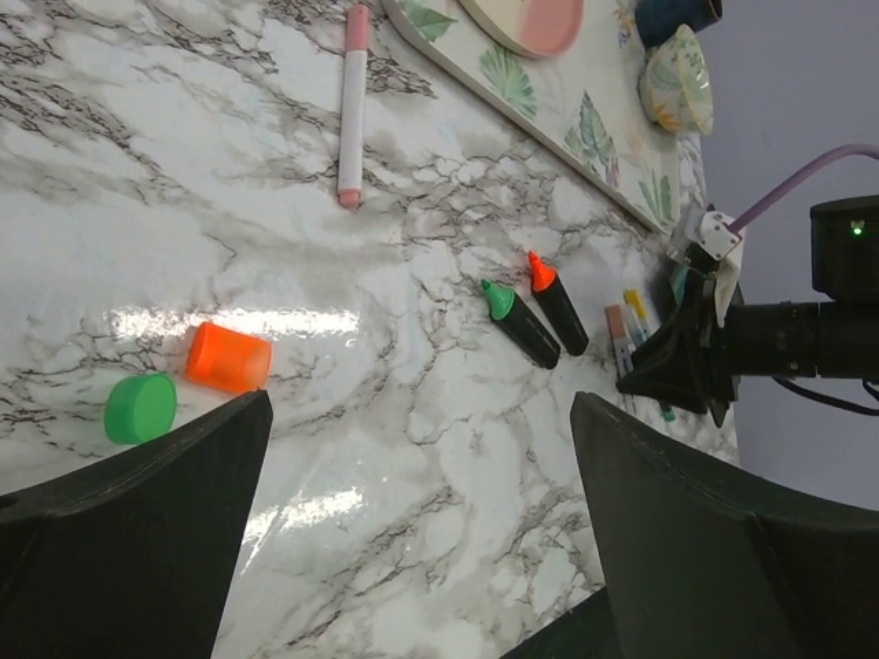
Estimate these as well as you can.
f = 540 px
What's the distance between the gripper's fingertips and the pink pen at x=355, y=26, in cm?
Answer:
It measures 25.9 cm.
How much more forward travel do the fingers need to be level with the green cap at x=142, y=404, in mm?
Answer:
Roughly 21 mm.
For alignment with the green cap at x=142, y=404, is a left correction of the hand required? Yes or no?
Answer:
Yes.
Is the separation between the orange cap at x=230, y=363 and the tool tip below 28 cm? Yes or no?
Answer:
Yes.
